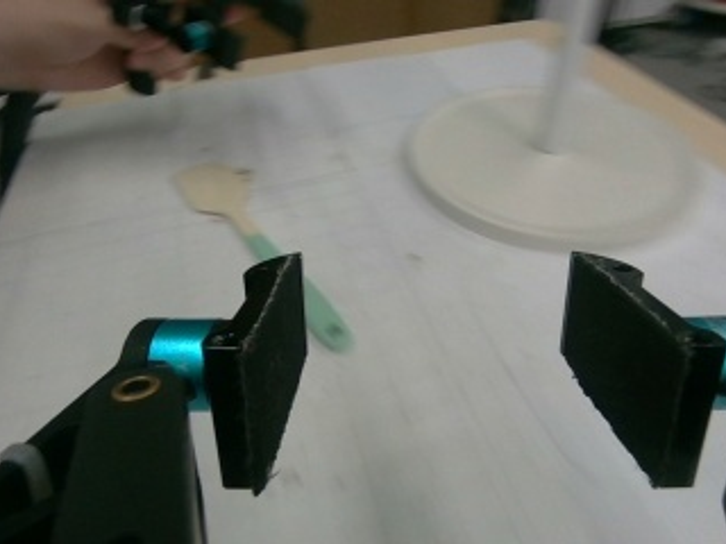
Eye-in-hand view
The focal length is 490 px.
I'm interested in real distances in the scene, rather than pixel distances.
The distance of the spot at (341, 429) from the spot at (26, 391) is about 15.6 cm.
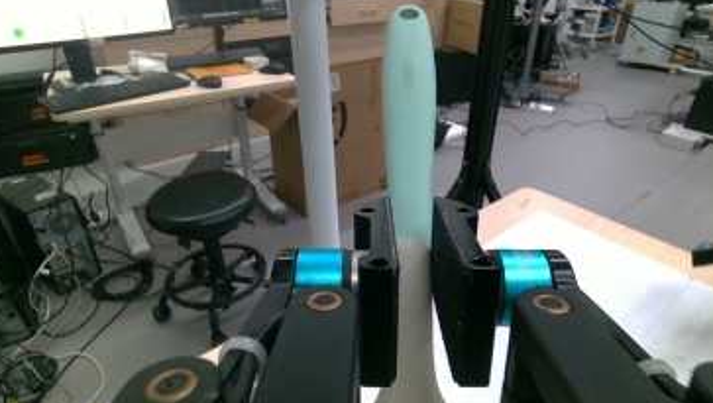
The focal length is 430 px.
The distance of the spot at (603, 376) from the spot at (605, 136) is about 348.6 cm.
